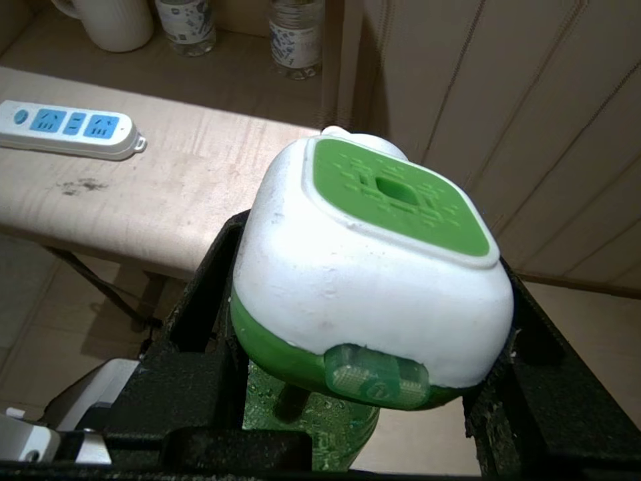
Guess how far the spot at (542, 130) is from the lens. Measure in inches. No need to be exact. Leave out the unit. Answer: 27
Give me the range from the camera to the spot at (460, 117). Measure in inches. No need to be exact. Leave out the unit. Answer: 27
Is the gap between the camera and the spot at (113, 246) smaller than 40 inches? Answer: yes
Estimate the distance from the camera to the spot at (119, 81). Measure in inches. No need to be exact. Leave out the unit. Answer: 23
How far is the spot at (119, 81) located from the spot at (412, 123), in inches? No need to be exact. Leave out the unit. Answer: 18
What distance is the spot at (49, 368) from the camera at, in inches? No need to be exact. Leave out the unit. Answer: 44
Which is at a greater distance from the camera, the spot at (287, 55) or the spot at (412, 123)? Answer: spot at (412, 123)
